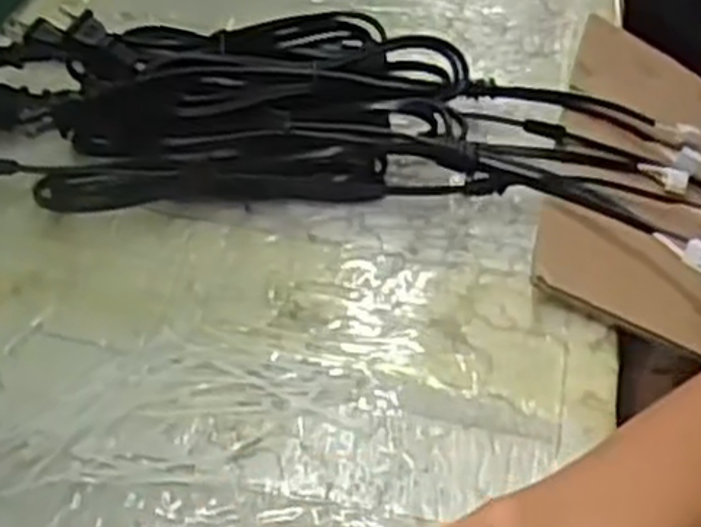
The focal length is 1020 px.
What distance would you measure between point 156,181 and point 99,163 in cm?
3.3

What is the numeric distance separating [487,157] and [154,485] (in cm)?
26.0

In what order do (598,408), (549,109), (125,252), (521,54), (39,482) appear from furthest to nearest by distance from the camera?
(521,54), (549,109), (125,252), (598,408), (39,482)

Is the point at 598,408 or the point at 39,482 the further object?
the point at 598,408

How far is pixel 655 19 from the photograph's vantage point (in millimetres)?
1201

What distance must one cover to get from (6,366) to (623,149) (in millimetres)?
369

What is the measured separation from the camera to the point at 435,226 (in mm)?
555

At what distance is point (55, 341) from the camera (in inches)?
18.36

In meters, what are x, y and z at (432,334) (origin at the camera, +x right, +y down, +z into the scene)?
(0.039, 0.034, 0.486)

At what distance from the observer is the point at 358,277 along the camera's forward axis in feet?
1.695

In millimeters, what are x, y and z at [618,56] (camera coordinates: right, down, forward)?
(184, -142, 695)

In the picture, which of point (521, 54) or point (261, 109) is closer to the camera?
point (261, 109)

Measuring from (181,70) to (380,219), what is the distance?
0.468 feet

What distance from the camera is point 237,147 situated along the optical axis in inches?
21.85

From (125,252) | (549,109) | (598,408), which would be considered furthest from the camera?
(549,109)

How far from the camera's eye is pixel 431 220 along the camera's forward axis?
1.834 ft

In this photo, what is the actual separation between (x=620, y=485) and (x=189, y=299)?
23.6 cm

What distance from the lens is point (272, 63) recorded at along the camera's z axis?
0.584 metres

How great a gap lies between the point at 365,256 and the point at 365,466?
0.454ft

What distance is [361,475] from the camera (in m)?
0.421

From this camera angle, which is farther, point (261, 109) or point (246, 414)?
point (261, 109)

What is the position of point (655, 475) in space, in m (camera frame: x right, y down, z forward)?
(0.103, 0.071, 0.342)

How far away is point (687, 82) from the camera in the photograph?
0.712m
